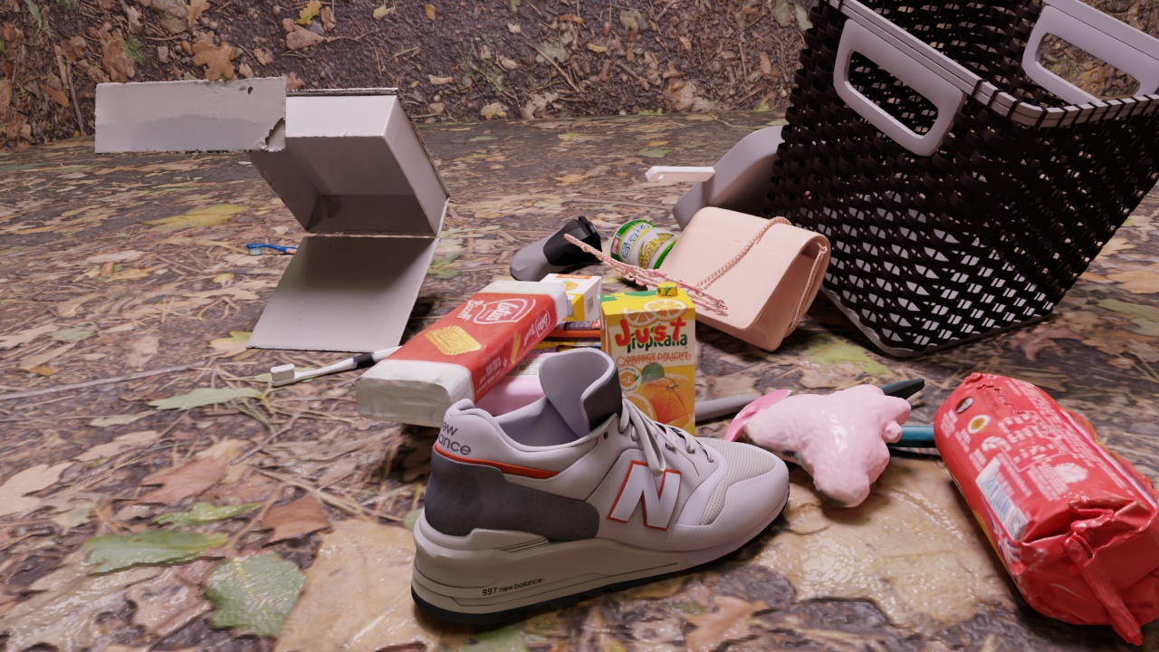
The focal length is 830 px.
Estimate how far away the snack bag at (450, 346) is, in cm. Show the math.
Edge pixels: (368, 417), (559, 282)
Physical span ≈ 18.2 cm
Apparent span = √((559 − 368)² + (417 − 282)²) = 234 px
Depth = focal length × physical span ÷ apparent span = 830 × 18.2 ÷ 234 = 64.6 cm
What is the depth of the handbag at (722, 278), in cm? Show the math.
Edge pixels: (564, 234), (789, 332)
Physical span ≈ 22.2 cm
Apparent span = √((789 − 564)² + (332 − 234)²) = 245 px
Depth = focal length × physical span ÷ apparent span = 830 × 22.2 ÷ 245 = 75.2 cm
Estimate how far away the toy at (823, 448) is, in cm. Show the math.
Edge pixels: (738, 414), (869, 493)
Physical span ≈ 10.0 cm
Apparent span = √((869 − 738)² + (493 − 414)²) = 153 px
Depth = focal length × physical span ÷ apparent span = 830 × 10.0 ÷ 153 = 54.2 cm
